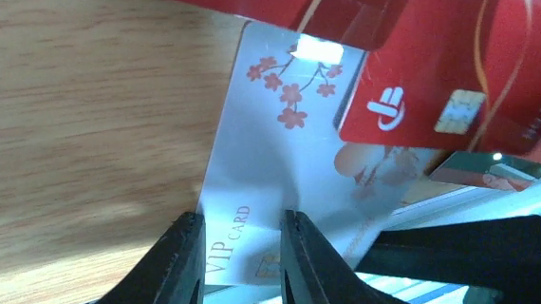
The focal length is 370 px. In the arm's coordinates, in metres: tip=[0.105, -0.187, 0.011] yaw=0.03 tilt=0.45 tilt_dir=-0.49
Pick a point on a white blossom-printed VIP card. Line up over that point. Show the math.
White blossom-printed VIP card: pixel (280, 158)
Going straight down, the gripper lands at: (239, 222)
Offset right in the picture ≈ 0.011 m
Offset up in the picture ≈ 0.021 m
Picture right, in the arm's axes = (cos(yaw), sin(yaw)) = (cos(0.03), sin(0.03)) = (1.000, 0.030)
Picture up, in the arm's axes = (-sin(yaw), cos(yaw)) = (-0.030, 1.000)
Move = offset right · picture right + offset up · picture up = 0.011 · (1.000, 0.030) + 0.021 · (-0.030, 1.000) = (0.010, 0.021) m
Goal = tip + move = (0.105, -0.187) + (0.010, 0.021) = (0.115, -0.166) m
Length of the move = √(0.010² + 0.021²) = 0.023 m
Lined up before the move (within 0.02 m)? 0.023 ≥ 0.02, so no
